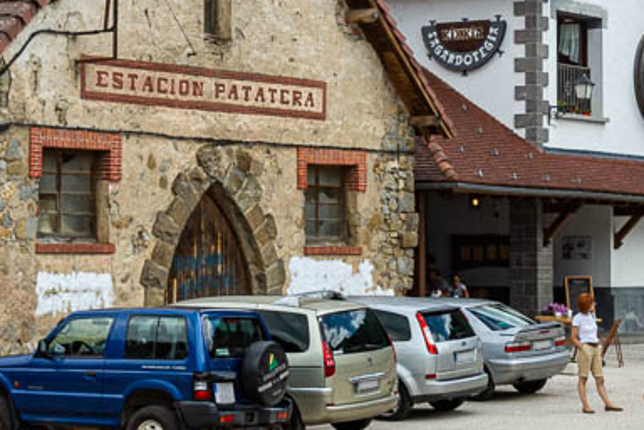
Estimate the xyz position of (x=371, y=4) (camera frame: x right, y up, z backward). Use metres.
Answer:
(0.79, 3.37, -30.42)

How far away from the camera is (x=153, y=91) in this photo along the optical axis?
27.0 meters

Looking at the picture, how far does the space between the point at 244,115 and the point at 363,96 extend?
2.98m

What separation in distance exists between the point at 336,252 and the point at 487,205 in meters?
9.02

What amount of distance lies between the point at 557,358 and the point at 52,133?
864cm

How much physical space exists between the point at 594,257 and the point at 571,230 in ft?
2.46

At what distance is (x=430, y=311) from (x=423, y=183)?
6.76m

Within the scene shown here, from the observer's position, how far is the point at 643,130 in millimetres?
40601

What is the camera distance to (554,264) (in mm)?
39756

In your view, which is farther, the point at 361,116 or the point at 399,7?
the point at 399,7

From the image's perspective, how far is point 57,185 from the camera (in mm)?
25930

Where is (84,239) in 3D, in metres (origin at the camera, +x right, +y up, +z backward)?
(-3.25, -0.33, -26.25)

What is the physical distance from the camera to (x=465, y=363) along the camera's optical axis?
85.0ft

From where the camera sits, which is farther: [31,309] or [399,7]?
[399,7]

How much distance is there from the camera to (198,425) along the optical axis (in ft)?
67.7

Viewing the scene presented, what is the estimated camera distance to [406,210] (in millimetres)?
31757

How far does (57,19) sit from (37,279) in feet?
11.4

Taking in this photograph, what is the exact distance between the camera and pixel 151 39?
27.1 metres

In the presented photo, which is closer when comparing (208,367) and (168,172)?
(208,367)

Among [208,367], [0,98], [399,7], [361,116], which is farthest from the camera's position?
[399,7]

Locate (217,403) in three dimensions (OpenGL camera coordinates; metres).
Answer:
(-1.13, -2.03, -20.66)

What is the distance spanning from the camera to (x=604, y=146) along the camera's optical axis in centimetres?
3932

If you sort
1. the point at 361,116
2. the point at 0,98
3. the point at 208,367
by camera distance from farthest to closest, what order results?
the point at 361,116 > the point at 0,98 > the point at 208,367
